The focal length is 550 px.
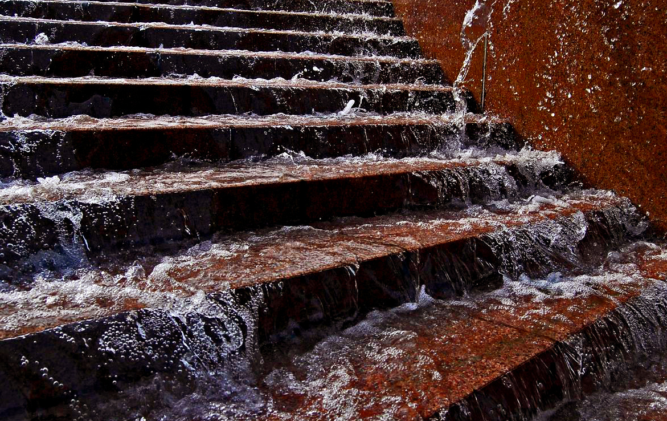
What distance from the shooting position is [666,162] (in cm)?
327

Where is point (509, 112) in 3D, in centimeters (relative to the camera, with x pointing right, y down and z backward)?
(141, -79, -437)

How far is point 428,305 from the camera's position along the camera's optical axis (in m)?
2.49

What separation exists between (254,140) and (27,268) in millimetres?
1504

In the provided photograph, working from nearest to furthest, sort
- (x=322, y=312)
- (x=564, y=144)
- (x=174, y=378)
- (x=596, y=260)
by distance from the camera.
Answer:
(x=174, y=378) < (x=322, y=312) < (x=596, y=260) < (x=564, y=144)

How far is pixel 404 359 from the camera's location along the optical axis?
6.64 feet

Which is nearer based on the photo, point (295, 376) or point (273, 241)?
point (295, 376)

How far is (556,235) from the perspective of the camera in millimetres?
2991

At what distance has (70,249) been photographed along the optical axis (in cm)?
224

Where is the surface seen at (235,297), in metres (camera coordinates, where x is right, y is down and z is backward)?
(-0.35, 0.31, -1.98)

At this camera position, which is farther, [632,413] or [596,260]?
[596,260]

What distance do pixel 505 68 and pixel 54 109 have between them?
3.27 m

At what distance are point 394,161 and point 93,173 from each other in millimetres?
1775

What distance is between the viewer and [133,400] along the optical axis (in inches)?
69.7

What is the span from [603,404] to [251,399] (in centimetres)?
135

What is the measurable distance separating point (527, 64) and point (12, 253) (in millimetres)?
3621

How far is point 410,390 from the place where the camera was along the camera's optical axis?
1.82 m

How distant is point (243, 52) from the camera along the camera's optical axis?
4507 millimetres

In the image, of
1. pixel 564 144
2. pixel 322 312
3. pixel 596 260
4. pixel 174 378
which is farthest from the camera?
pixel 564 144

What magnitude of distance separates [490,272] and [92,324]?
1828 mm

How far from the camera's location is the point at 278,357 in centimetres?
206

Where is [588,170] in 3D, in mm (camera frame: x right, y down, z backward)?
(1763, -275, -3771)

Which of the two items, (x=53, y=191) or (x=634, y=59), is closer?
(x=53, y=191)
